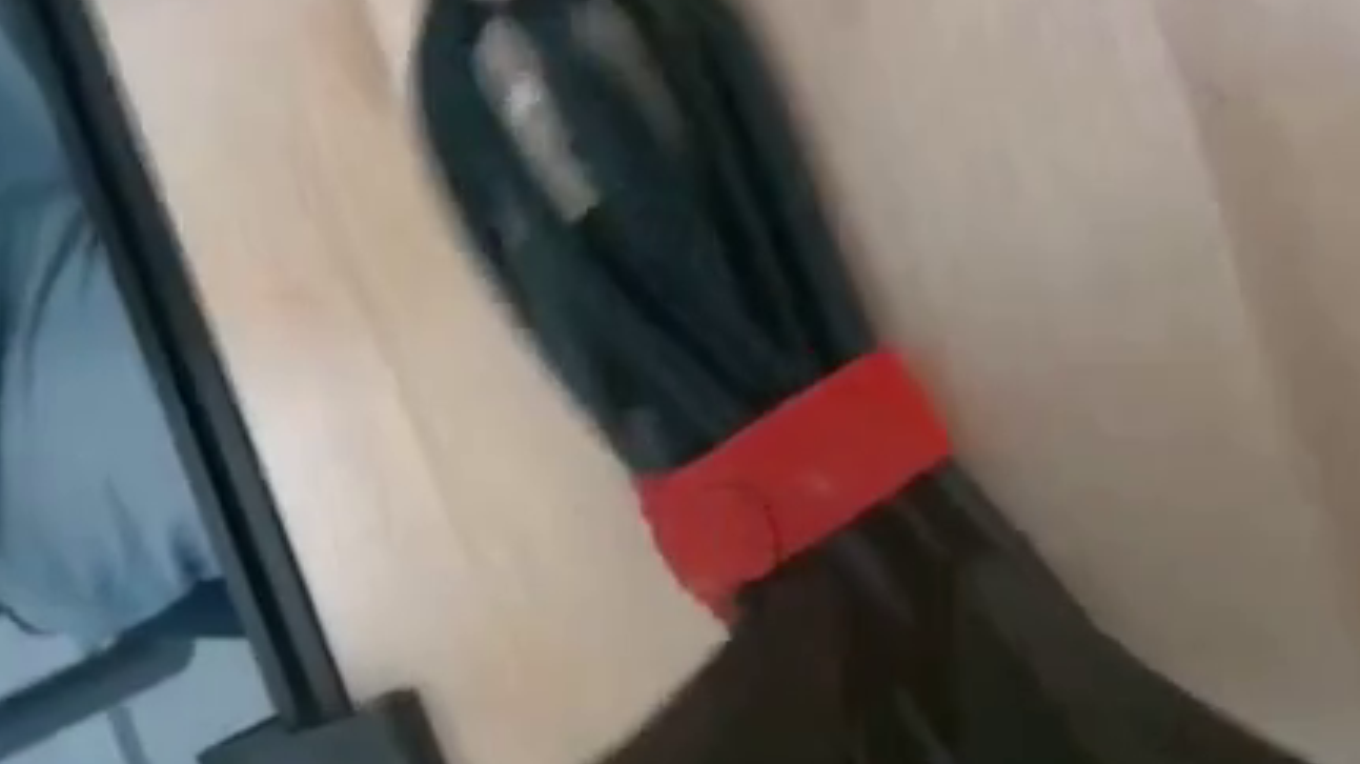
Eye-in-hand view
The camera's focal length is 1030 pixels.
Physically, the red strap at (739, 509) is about 3 cm in length.
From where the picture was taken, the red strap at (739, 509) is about 10 cm away.
